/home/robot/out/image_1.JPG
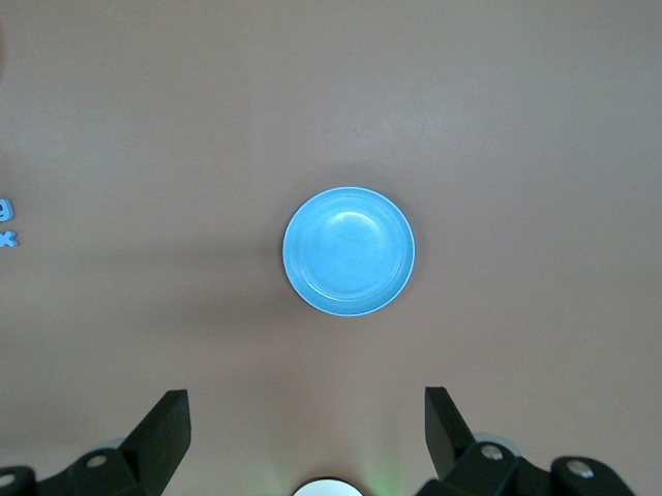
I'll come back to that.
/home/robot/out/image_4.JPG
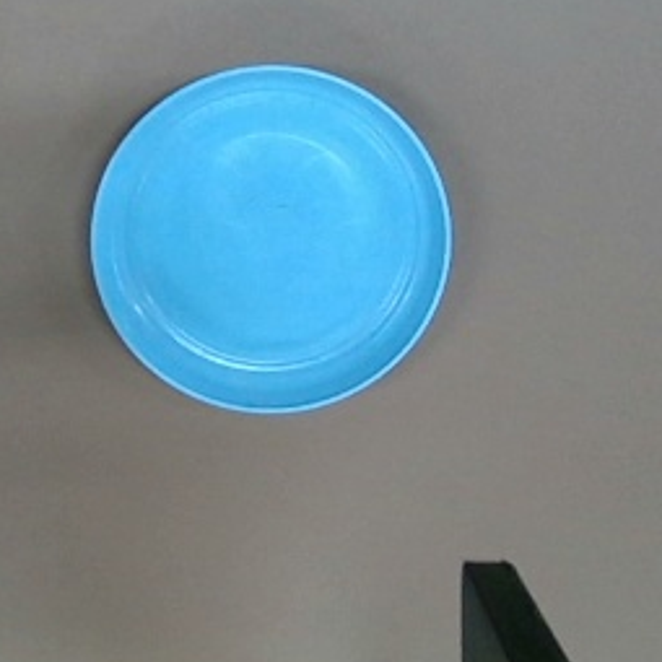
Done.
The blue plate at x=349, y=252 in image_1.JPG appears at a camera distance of 61.6 centimetres.
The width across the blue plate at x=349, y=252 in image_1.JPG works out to 19.7 centimetres.
